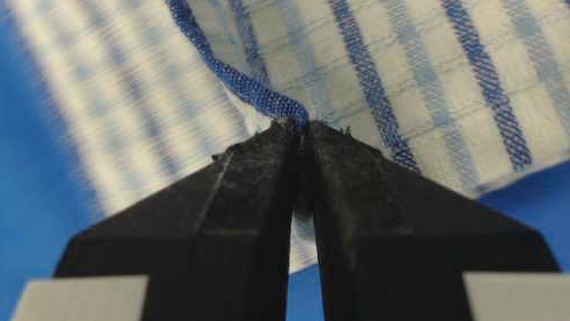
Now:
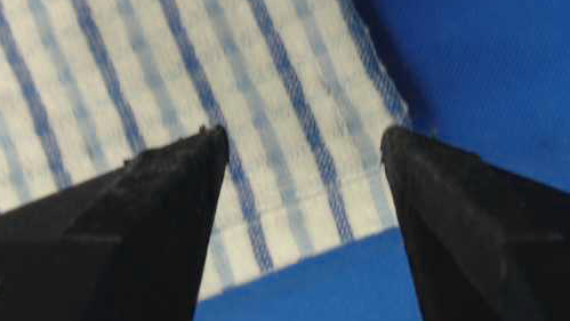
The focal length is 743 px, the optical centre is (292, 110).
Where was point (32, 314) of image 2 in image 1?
on the gripper
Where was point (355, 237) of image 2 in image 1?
hidden
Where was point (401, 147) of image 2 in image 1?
on the gripper
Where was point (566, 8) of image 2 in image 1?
out of view
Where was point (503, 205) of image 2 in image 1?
on the gripper
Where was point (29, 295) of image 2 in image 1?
on the gripper
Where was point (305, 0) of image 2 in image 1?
out of view
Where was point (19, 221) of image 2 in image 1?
on the gripper
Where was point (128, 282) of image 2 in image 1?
on the gripper
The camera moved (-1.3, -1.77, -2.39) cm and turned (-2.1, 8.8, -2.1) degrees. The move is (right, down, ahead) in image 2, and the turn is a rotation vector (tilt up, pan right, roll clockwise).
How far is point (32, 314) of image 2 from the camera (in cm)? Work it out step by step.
Match in image 1: it moves with the camera, so can't triangulate
Depth by eye: about 7.7 cm
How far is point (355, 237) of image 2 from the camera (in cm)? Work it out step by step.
Match in image 1: hidden, so can't triangulate
Depth by eye: about 23.7 cm
